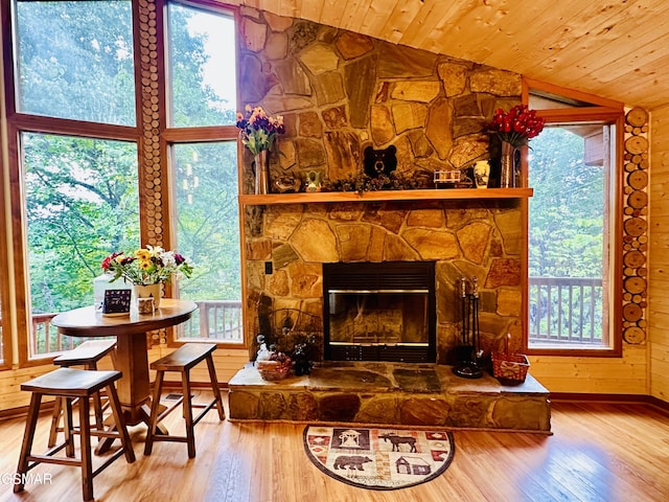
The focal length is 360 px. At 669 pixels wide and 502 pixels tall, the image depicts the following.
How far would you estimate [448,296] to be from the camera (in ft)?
10.2

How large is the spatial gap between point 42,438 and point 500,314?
11.9 feet

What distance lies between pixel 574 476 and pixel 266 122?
322 centimetres

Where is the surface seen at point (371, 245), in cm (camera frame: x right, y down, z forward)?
(32, -5, 314)

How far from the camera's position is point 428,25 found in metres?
2.72

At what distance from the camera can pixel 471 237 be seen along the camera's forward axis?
3.07 metres

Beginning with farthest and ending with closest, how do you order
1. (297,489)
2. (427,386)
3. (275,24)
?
(275,24)
(427,386)
(297,489)

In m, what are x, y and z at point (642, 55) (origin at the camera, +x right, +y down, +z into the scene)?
(2.04, -1.29, 2.38)

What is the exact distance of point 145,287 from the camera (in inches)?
97.2

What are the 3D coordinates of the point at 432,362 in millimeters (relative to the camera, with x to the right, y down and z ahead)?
(847, 965, 3115)

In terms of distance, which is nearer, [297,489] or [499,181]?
[297,489]

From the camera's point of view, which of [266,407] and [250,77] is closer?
[266,407]

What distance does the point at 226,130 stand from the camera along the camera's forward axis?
11.0 feet

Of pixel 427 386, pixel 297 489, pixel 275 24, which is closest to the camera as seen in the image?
pixel 297 489

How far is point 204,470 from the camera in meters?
2.19

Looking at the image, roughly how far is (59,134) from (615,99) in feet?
15.4

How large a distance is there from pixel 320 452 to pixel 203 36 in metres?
3.71

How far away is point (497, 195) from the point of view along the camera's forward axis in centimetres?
279

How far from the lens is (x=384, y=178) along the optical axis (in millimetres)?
2947

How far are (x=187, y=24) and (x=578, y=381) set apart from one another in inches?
188

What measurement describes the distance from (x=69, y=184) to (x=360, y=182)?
2.59m

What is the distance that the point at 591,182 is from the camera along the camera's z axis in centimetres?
307

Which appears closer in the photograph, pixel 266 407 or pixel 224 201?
pixel 266 407
